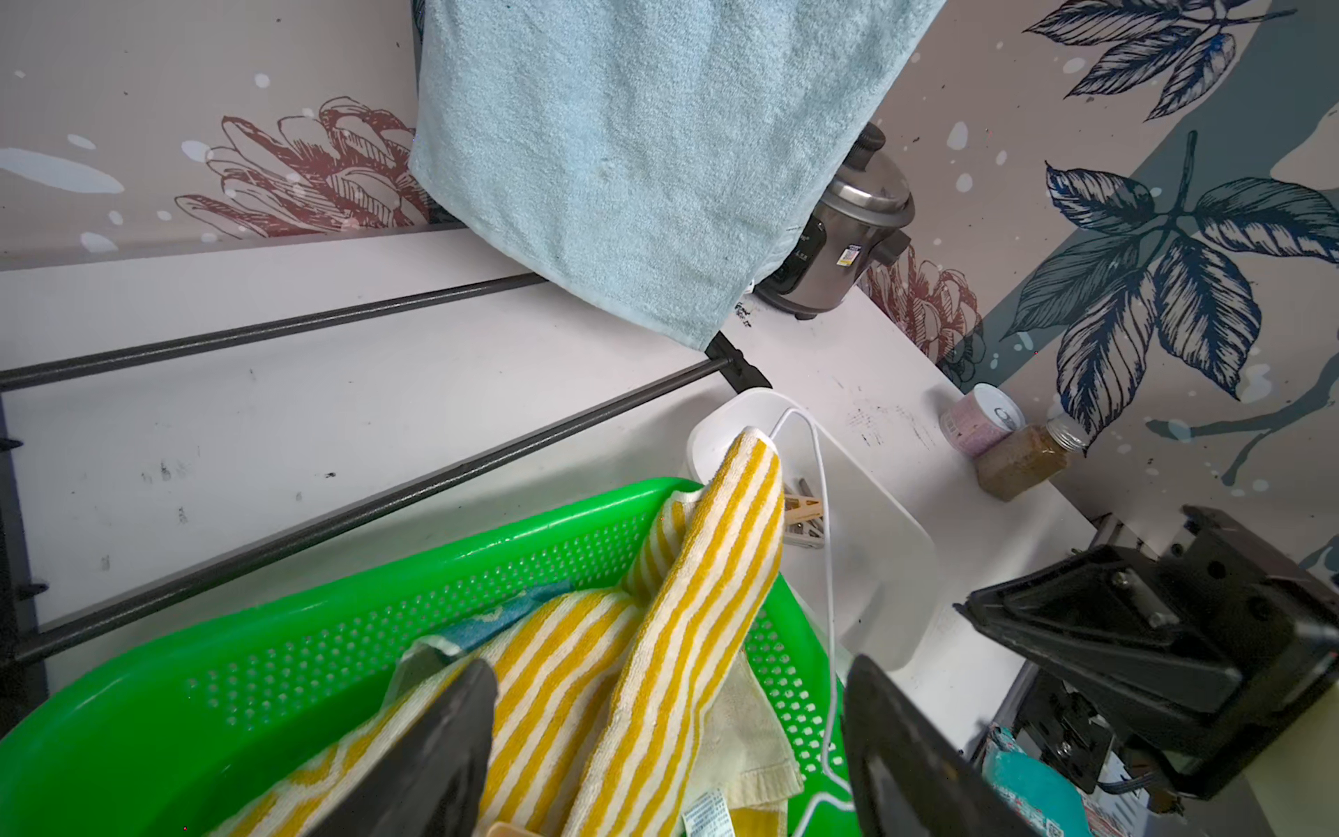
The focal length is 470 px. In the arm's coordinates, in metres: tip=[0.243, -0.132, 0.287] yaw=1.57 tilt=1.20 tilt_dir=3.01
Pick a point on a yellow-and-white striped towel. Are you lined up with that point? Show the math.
Yellow-and-white striped towel: pixel (597, 655)
Where the gripper would land if it went straight down: (542, 776)
Error right in the image: about 0.023 m
Error up in the image: about 0.057 m
Image right, in the arm's axes = (cos(yaw), sin(yaw)) = (cos(1.57), sin(1.57)) = (0.001, 1.000)
Image up, in the arm's axes = (-sin(yaw), cos(yaw)) = (-1.000, 0.001)
Move = error right * image right + error up * image up = 0.023 * (0.001, 1.000) + 0.057 * (-1.000, 0.001) = (-0.057, 0.023) m
New position = tip + move = (0.243, -0.132) + (-0.057, 0.023) = (0.186, -0.109) m
Length of the move = sqrt((-0.057)^2 + 0.023^2) = 0.061 m
Lined up (within 0.02 m)? 0.061 >= 0.02, so no
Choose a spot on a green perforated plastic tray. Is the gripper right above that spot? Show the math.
Green perforated plastic tray: pixel (169, 736)
Where the gripper would land if it went straight down: (542, 776)
Error right in the image: about -0.174 m
Error up in the image: about 0.012 m
Image right, in the arm's axes = (cos(yaw), sin(yaw)) = (cos(1.57), sin(1.57)) = (0.001, 1.000)
Image up, in the arm's axes = (-sin(yaw), cos(yaw)) = (-1.000, 0.001)
Move = error right * image right + error up * image up = -0.174 * (0.001, 1.000) + 0.012 * (-1.000, 0.001) = (-0.012, -0.174) m
New position = tip + move = (0.243, -0.132) + (-0.012, -0.174) = (0.231, -0.306) m
Length of the move = sqrt((-0.012)^2 + (-0.174)^2) = 0.174 m
Lined up (within 0.02 m)? 0.174 >= 0.02, so no
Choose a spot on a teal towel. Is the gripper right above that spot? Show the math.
Teal towel: pixel (634, 137)
Where the gripper would land if it went straight down: (542, 776)
Error right in the image: about -0.010 m (as if seen from straight overhead; perspective puts the point's pixel right of the landing spot)
Error up in the image: about 0.364 m
Image right, in the arm's axes = (cos(yaw), sin(yaw)) = (cos(1.57), sin(1.57)) = (0.001, 1.000)
Image up, in the arm's axes = (-sin(yaw), cos(yaw)) = (-1.000, 0.001)
Move = error right * image right + error up * image up = -0.010 * (0.001, 1.000) + 0.364 * (-1.000, 0.001) = (-0.364, -0.010) m
New position = tip + move = (0.243, -0.132) + (-0.364, -0.010) = (-0.121, -0.142) m
Length of the move = sqrt((-0.364)^2 + (-0.010)^2) = 0.364 m
Lined up (within 0.02 m)? 0.364 >= 0.02, so no
